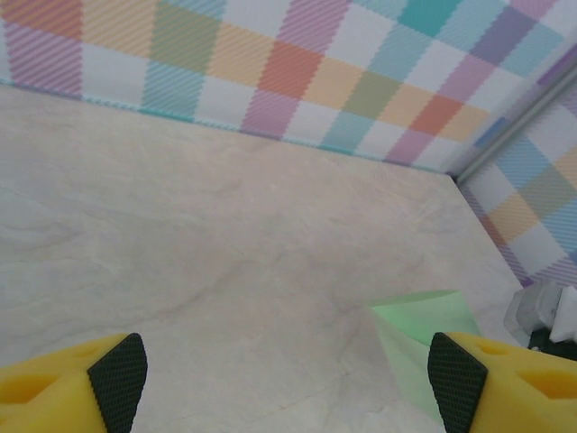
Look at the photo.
Measured from the camera, the spot at pixel column 163, row 167 is 20 in away.
Measured from the camera, the spot at pixel column 444, row 289 is 24 in away.
Measured from the camera, the spot at pixel column 150, row 216 is 18 in away.
Measured from the camera, the spot at pixel column 543, row 15 is 24 in away.
Measured from the camera, the spot at pixel column 398, row 86 is 26 in away.
Measured from the camera, the spot at pixel column 69, row 59 is 20 in away.
